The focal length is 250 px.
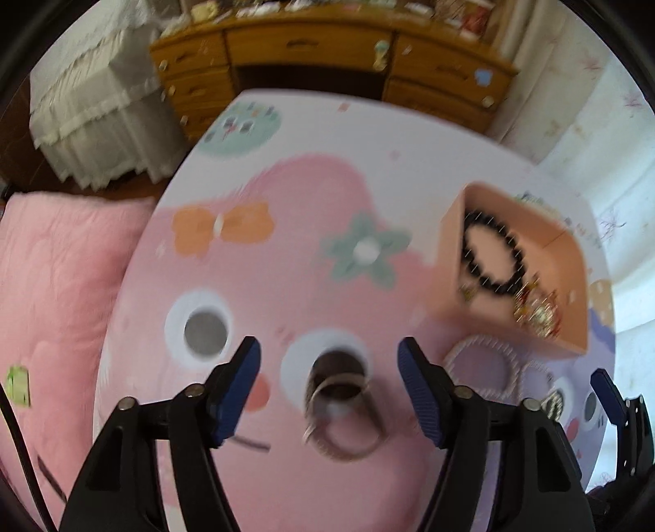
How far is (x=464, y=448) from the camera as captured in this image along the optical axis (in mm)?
47

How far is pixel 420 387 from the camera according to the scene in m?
0.084

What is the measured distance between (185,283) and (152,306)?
0.042 meters

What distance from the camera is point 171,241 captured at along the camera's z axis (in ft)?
0.701

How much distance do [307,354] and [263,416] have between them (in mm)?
60

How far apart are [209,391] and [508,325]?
0.604 ft

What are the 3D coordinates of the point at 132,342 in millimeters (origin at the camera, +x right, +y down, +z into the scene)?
(-181, 60, 179)

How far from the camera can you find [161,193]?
989 millimetres

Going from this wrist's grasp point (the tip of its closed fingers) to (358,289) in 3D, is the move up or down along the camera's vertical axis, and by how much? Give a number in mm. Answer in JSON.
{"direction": "up", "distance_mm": 26}

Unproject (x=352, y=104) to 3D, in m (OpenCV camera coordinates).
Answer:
(0.036, -0.242, 0.290)

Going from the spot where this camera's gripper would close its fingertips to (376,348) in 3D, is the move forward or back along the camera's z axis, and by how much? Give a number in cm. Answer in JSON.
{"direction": "forward", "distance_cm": 5.4}

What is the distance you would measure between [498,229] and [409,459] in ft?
0.757

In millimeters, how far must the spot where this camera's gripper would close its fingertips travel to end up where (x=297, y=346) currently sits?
60

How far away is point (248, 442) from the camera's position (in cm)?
15.7

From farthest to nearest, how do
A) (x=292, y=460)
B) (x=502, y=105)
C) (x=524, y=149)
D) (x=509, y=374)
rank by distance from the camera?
1. (x=502, y=105)
2. (x=524, y=149)
3. (x=509, y=374)
4. (x=292, y=460)

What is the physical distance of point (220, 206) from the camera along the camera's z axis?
0.743ft

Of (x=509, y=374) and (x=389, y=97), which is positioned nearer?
(x=509, y=374)

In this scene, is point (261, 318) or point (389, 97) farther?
point (389, 97)

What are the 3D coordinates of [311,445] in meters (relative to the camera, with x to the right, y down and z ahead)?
(-0.011, 0.124, 0.158)

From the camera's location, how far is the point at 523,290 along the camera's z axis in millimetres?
190

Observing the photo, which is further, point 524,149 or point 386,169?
point 524,149

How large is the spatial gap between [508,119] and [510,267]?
1.949ft

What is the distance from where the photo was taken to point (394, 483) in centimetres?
14.5

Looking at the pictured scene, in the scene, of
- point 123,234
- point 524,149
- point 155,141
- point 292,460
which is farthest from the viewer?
point 155,141

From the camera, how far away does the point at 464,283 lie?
19.8 centimetres

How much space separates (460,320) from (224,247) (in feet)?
0.671

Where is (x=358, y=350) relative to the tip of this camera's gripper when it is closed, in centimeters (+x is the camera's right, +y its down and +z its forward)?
(2.5, 2.0, 5.3)
